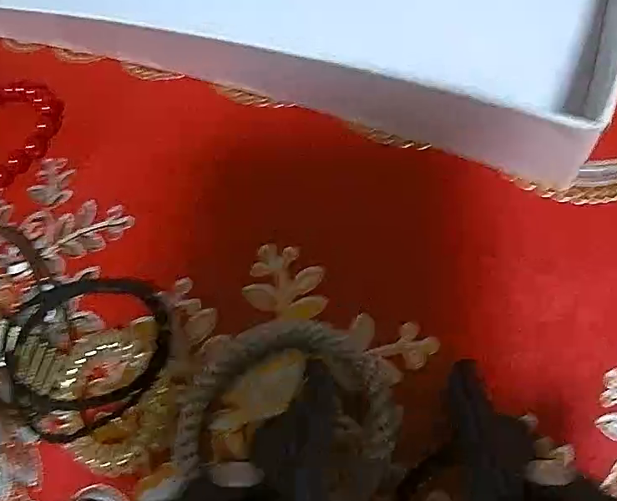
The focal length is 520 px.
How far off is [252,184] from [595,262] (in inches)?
4.15

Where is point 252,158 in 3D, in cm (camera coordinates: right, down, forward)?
(-1.8, -2.9, 16.4)

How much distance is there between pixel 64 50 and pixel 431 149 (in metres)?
0.177

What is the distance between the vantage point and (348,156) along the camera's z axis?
0.515 ft

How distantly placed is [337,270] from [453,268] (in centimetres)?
3.2

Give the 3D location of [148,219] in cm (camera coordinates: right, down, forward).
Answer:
(-5.3, -1.0, 16.3)

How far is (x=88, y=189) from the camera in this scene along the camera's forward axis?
0.173 meters

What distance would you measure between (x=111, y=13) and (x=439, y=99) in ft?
0.550

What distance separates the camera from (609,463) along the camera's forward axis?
10.8cm

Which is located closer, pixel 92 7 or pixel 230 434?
pixel 230 434

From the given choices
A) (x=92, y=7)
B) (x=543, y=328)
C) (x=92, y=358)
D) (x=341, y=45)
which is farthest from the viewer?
(x=92, y=7)

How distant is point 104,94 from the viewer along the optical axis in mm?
192

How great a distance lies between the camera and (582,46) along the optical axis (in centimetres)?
15.7

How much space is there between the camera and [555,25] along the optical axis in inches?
6.39

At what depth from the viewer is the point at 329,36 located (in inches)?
6.96

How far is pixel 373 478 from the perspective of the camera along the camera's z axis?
118 millimetres

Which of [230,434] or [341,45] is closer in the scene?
[230,434]

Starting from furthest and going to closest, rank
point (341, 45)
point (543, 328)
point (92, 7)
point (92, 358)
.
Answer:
point (92, 7)
point (341, 45)
point (92, 358)
point (543, 328)

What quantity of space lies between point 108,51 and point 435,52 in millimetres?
130

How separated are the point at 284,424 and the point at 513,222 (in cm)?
8.9

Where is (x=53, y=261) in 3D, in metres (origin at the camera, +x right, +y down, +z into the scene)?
(-0.090, 0.004, 0.164)

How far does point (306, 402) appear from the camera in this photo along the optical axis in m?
0.096

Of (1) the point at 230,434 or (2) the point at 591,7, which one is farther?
(2) the point at 591,7
